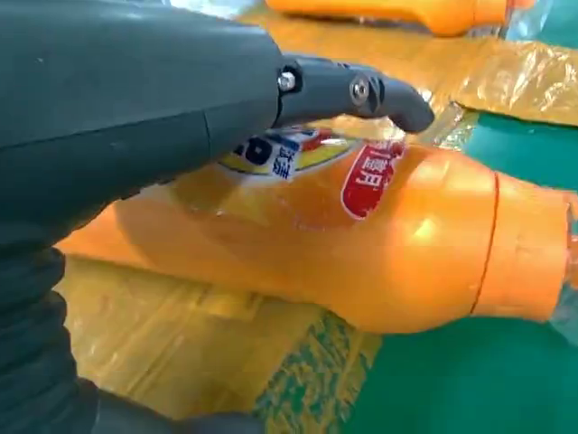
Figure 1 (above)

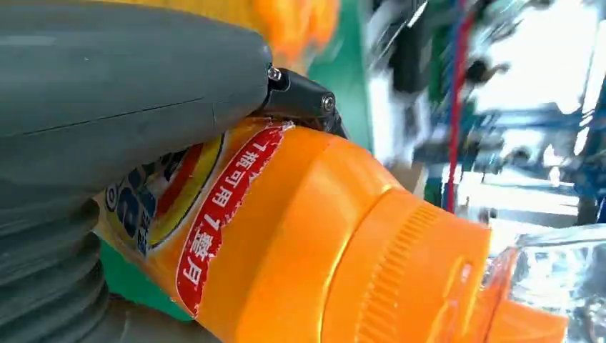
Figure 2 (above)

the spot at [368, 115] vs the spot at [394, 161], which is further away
the spot at [394, 161]
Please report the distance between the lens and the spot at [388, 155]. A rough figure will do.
103 centimetres
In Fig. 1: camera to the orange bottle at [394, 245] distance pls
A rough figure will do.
13 centimetres
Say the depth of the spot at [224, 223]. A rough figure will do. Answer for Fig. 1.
15 centimetres
